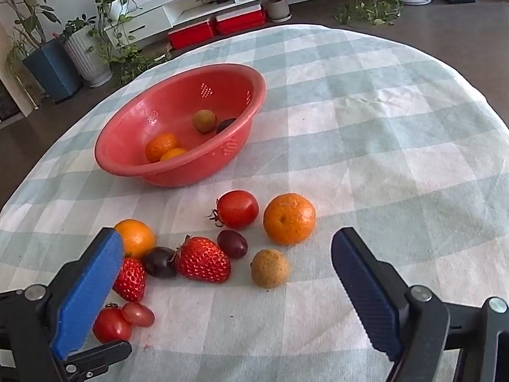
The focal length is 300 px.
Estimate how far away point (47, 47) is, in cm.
214.7
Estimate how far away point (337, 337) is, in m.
0.14
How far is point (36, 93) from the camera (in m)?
2.71
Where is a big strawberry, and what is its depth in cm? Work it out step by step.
Position in the image: (201, 260)
Endpoints: (177, 254), (230, 264)
Size in pixels = sqrt((230 - 177)^2 + (264 - 254)^2) = 54 px
Actual size ≈ 3.8 cm
Distance from the camera = focal length * actual size / size in pixels = 300 * 3.8 / 54 = 21.1 cm
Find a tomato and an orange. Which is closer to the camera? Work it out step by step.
Tomato: at (237, 211), depth ≈ 22.9 cm
Orange: at (289, 215), depth ≈ 20.2 cm
Compare the depths: 20.2 < 22.9
Closer: orange
